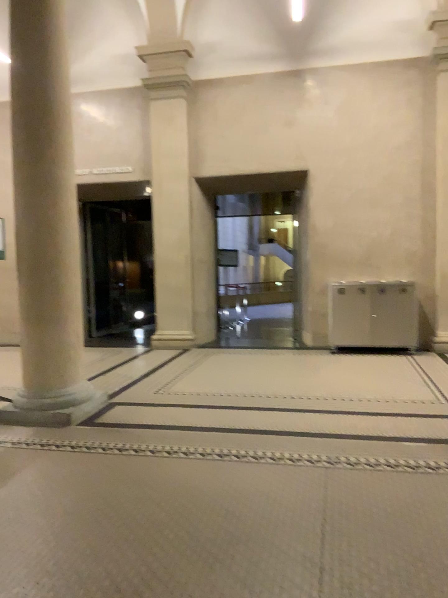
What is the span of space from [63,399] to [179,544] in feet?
7.94

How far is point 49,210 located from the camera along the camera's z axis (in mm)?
4266

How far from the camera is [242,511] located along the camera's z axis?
2.67 meters

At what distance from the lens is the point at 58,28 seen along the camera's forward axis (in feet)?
13.9

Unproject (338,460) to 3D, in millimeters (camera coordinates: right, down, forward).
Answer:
(774, 1124, 3336)

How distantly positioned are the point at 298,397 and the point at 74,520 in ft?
8.74

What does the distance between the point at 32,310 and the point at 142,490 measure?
2.12 m

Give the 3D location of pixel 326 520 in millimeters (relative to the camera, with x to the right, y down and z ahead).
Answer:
(532, 1172, 2553)

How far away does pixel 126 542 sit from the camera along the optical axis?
2.40 m

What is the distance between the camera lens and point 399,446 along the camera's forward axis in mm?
3545

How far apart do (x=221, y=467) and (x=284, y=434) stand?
2.55 ft

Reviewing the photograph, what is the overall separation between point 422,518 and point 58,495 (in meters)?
2.01

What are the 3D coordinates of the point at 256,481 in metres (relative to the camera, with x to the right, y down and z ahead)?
(0.21, 1.15, 3.04)

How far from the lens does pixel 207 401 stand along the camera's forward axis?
4.78 m

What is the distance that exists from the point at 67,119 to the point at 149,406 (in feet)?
8.75

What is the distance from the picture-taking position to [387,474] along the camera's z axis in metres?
3.09

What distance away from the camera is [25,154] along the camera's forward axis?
430cm

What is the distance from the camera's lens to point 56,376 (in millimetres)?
4352
